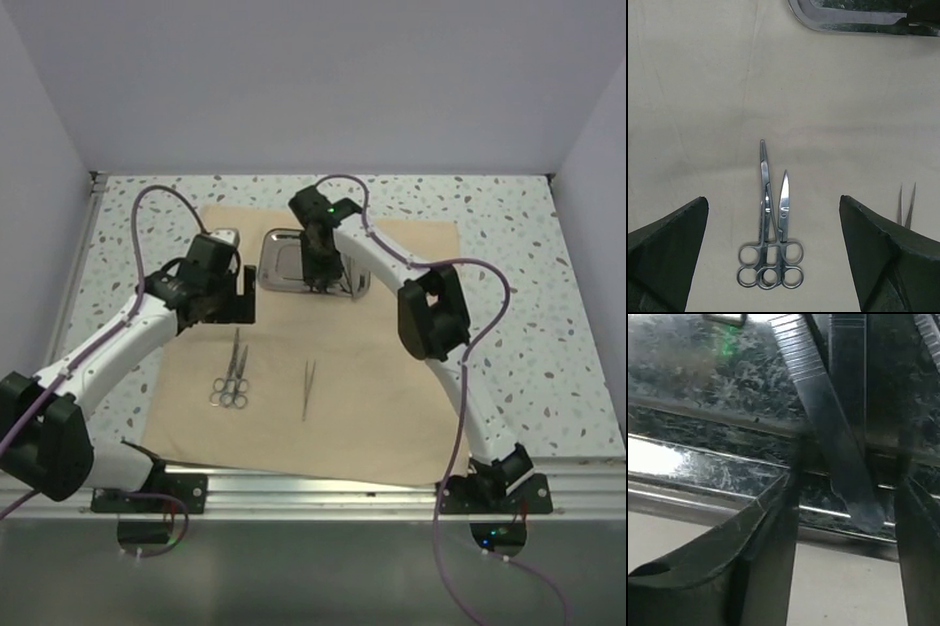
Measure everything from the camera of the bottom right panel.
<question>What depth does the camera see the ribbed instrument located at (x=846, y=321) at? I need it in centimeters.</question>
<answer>11.5cm</answer>
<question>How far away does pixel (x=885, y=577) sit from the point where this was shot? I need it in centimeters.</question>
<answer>17.4cm</answer>
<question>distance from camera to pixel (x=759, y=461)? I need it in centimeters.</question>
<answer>15.0cm</answer>
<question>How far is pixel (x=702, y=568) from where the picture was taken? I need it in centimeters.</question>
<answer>7.7cm</answer>
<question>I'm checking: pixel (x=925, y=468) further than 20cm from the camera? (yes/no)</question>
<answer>no</answer>
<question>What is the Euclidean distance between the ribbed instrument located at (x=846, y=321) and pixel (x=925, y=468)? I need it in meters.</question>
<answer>0.054m</answer>
